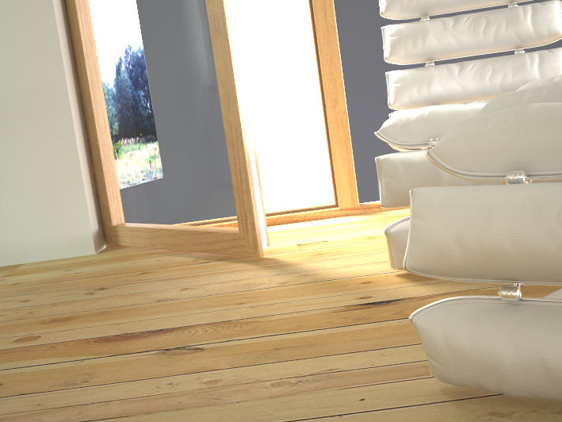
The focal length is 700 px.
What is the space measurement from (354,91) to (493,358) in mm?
1920

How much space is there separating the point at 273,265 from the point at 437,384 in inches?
40.7

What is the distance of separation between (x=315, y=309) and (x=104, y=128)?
145 cm

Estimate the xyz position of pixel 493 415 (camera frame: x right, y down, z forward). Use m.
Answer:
(0.28, 0.27, 0.93)

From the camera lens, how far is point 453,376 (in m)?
0.96

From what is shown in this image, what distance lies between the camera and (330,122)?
271cm

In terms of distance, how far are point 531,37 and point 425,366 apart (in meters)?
1.38

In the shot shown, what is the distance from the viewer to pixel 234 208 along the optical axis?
218 cm

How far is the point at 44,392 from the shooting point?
128 centimetres

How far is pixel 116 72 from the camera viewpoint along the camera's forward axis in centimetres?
253

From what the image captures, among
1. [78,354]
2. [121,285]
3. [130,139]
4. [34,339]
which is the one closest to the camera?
[78,354]

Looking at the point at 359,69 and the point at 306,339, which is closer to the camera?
the point at 306,339

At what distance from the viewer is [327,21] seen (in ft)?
8.70

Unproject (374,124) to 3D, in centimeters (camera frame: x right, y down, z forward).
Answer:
(37, -34, 272)

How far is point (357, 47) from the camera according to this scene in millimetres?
2681

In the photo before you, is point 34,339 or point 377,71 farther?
point 377,71

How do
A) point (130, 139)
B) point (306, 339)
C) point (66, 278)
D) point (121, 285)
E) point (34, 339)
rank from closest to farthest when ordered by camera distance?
point (306, 339) < point (34, 339) < point (121, 285) < point (66, 278) < point (130, 139)

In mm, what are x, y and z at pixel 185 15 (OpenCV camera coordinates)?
(-293, -603, 2170)

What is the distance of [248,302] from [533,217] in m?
0.94

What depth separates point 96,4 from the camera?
2.55 meters

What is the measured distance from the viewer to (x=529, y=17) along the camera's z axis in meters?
2.10

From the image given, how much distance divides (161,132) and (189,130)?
16cm
